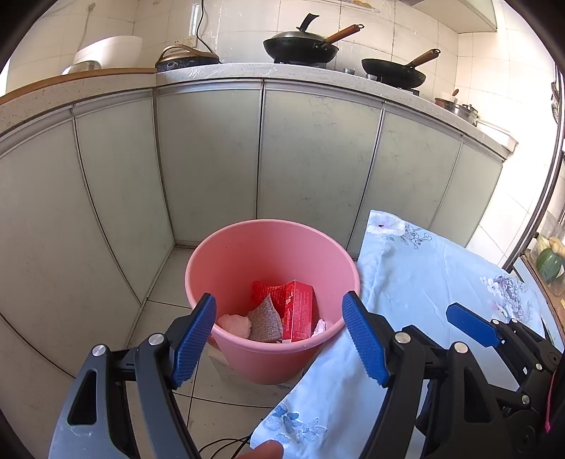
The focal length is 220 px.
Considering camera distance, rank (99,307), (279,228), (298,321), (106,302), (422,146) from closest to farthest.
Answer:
1. (298,321)
2. (279,228)
3. (99,307)
4. (106,302)
5. (422,146)

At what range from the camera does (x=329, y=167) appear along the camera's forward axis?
710mm

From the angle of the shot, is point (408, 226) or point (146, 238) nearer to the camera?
point (408, 226)

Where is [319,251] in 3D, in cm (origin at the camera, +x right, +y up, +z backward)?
(6.2, -1.9, -34.4)

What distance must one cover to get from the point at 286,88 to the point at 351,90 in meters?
0.20

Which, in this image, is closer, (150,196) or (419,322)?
(419,322)

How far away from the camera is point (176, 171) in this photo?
0.71 meters

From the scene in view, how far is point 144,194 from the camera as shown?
0.62 metres

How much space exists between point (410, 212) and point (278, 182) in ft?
1.87

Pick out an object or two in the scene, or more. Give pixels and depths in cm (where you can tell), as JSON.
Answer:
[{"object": "thin cable", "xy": [220, 440]}, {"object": "red wrapper", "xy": [265, 291], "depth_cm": 38.9}, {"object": "pink bucket", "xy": [247, 254], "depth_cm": 37.2}, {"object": "red box", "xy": [300, 311], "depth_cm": 34.6}, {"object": "cooker", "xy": [187, 58]}, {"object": "cloth-covered table", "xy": [424, 282], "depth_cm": 28.5}]

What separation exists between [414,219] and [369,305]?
781 mm

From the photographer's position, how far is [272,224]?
357mm

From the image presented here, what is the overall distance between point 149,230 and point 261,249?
0.54 meters

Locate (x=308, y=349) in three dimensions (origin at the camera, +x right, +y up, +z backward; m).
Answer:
(0.029, -0.114, -0.204)

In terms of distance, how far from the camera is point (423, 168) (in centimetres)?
68.1

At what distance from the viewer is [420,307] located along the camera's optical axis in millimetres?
249

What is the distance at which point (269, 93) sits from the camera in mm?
558

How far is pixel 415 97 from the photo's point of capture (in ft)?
1.67
